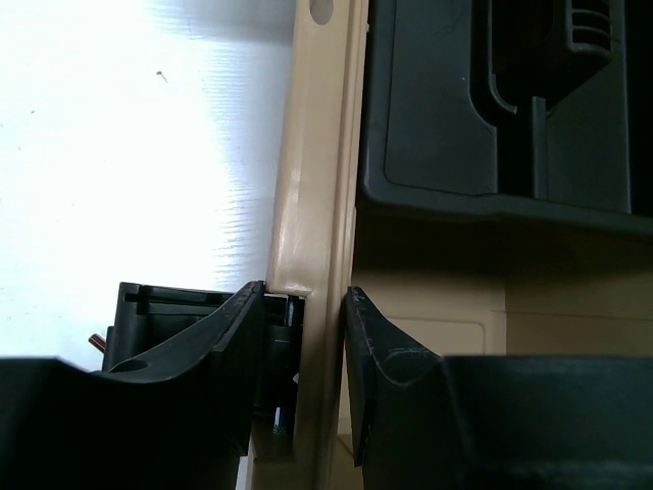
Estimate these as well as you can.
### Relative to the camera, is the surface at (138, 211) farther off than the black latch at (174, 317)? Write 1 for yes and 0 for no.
1

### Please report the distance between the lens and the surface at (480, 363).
Around 3.4 cm

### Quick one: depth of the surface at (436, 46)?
Around 16.4 cm

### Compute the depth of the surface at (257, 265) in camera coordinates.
Around 29.7 cm

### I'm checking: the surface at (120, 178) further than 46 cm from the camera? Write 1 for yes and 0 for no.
0

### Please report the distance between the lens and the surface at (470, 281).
Around 33.3 cm

